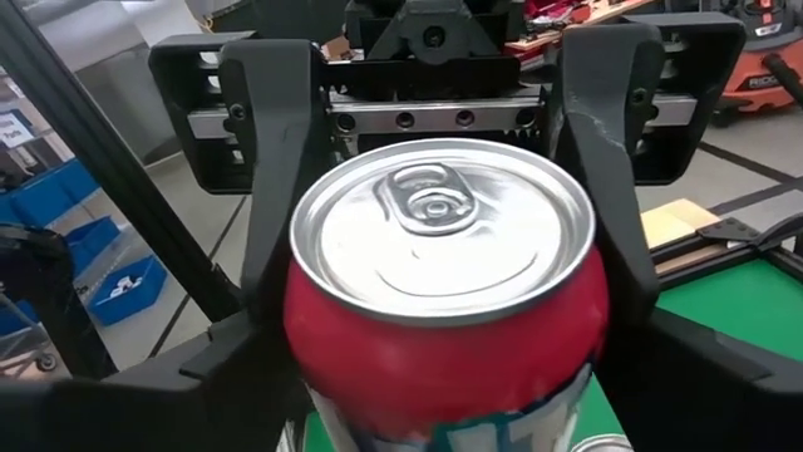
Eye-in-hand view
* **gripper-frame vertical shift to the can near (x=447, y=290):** up 24 millimetres
